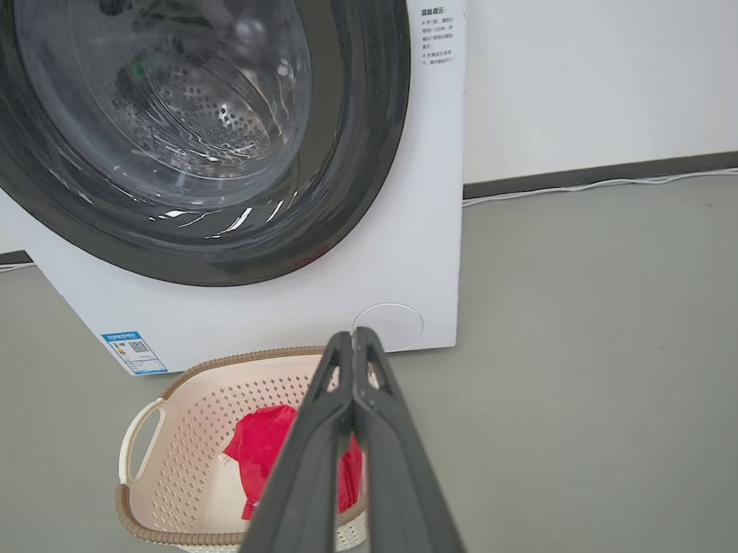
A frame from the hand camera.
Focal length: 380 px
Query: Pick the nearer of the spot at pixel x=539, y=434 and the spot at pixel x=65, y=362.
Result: spot at pixel x=539, y=434
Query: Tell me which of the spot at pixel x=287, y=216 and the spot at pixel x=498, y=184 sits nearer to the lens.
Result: spot at pixel x=287, y=216
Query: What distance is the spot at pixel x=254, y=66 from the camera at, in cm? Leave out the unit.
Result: 42.3
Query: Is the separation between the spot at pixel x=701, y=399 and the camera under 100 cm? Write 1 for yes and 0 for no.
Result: 1
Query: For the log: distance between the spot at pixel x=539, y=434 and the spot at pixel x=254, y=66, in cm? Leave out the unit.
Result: 57.1
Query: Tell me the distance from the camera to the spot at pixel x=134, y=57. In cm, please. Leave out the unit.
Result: 40.8
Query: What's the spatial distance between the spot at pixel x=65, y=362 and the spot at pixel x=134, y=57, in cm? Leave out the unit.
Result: 73.7
